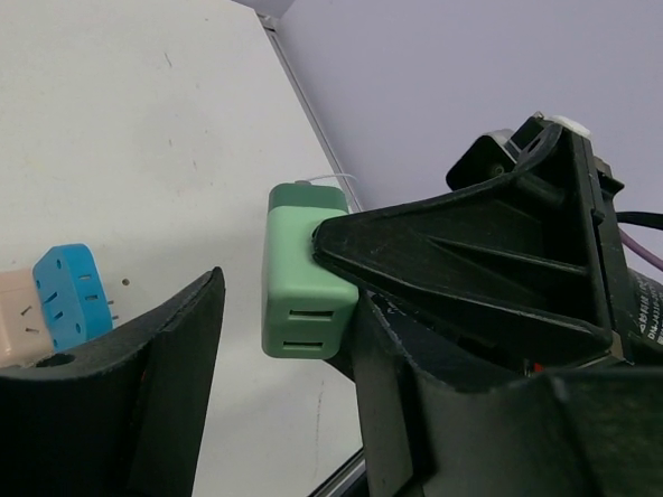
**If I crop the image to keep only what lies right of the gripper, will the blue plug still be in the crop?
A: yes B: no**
B

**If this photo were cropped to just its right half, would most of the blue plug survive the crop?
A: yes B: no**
B

